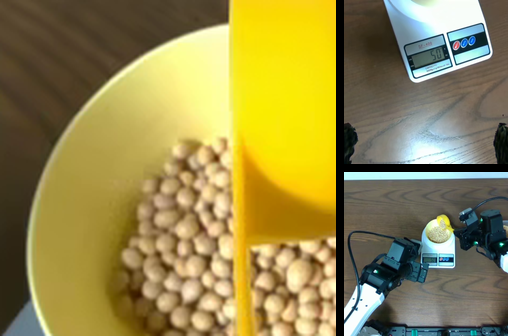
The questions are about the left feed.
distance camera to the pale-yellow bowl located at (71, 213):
0.22 metres
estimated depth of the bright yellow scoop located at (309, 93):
0.12 metres
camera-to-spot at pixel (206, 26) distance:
0.33 metres
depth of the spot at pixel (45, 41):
0.36 metres
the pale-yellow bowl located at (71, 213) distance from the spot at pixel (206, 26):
0.14 metres
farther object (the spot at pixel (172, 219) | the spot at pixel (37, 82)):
The spot at pixel (37, 82)
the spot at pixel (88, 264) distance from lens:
0.22 metres
